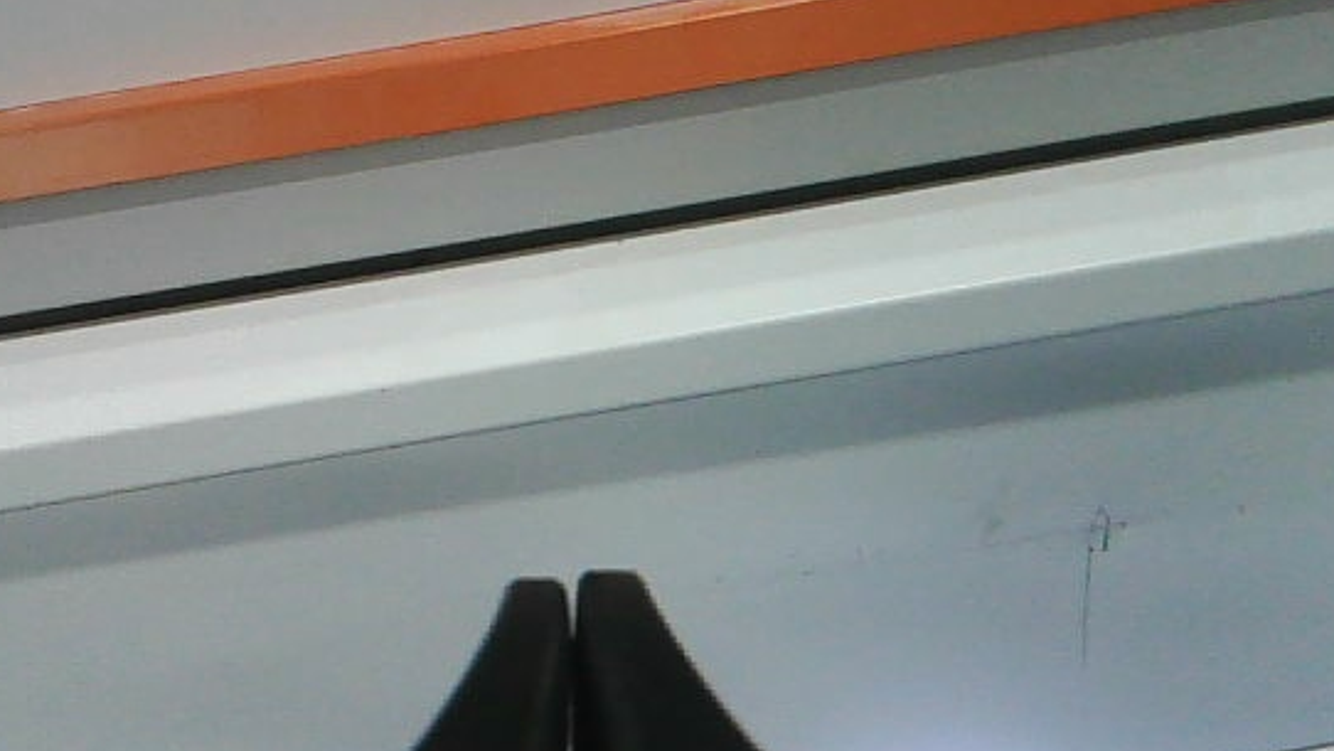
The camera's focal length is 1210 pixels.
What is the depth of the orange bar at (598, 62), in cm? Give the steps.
True size ≈ 2.4 cm
Endpoints: (591, 17), (605, 102)
Size in pixels = √((605 − 591)² + (102 − 17)²) = 86 px
Depth = focal length × true size / size in pixels = 1210 × 2.4 / 86 = 33.8 cm
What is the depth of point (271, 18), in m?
0.344
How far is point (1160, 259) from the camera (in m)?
0.337
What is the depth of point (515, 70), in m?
0.340
